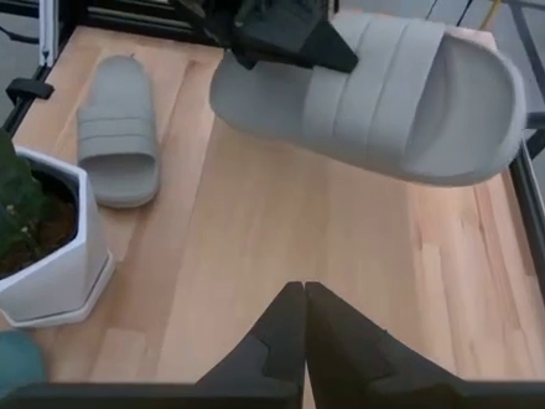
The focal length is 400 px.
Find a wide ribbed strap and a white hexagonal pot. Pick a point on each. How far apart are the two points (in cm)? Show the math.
Wide ribbed strap: at (361, 104), depth ~ 25.1 cm
White hexagonal pot: at (46, 296), depth ~ 35.9 cm
Gap across the image ~ 29.3 cm
Depth gap = 35.9 - 25.1 = 10.8 cm
Total distance = sqrt(gap across the image**2 + depth gap**2) = sqrt(29.3**2 + 10.8**2) = 31.2 cm
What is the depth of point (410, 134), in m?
0.249
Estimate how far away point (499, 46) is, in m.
2.233
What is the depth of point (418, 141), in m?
0.257
